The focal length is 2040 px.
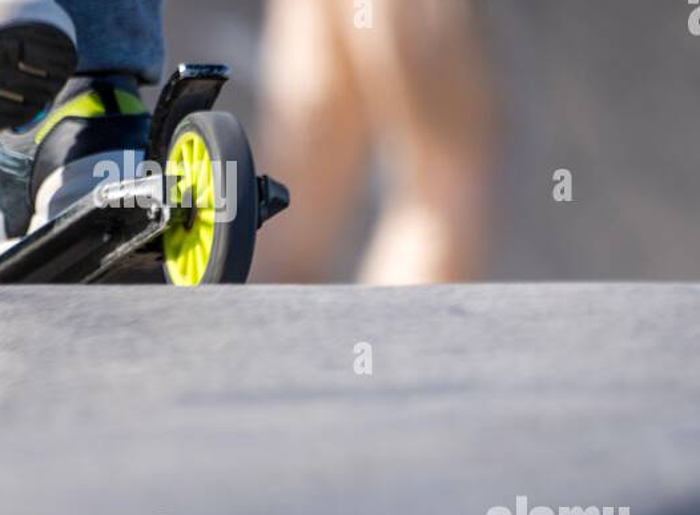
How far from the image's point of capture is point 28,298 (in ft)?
5.52

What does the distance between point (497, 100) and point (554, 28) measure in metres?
3.17

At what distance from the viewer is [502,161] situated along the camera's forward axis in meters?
4.94

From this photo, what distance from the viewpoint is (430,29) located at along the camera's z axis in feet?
15.7

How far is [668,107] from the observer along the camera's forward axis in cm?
796

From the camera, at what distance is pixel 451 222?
15.9 feet

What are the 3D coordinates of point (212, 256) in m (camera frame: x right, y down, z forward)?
(-0.14, 0.00, 2.13)

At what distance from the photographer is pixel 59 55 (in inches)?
80.2

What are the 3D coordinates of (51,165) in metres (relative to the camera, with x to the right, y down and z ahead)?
(-0.35, -0.11, 2.40)

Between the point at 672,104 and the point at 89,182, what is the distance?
5855 millimetres

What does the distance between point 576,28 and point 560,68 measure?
17 cm

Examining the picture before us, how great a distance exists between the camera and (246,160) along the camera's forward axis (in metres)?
2.12

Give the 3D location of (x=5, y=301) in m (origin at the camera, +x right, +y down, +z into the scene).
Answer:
(-0.28, 0.04, 1.67)

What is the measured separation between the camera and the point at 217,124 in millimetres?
2185

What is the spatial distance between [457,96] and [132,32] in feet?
8.08

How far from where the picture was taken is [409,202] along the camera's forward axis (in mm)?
4907

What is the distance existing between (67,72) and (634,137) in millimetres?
6035
